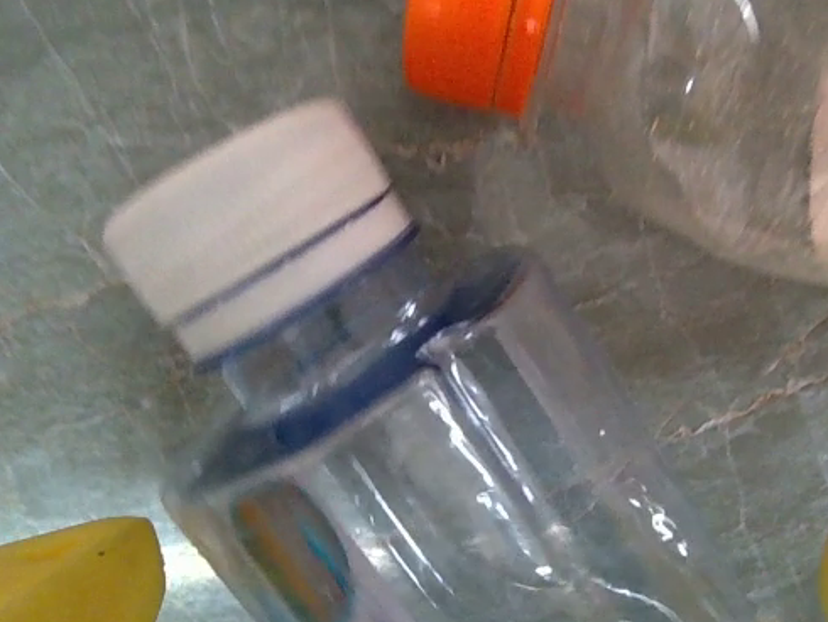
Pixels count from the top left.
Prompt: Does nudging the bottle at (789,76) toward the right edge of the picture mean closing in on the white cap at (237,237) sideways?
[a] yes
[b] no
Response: b

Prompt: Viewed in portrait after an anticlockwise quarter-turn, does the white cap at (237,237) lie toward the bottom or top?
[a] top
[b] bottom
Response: b

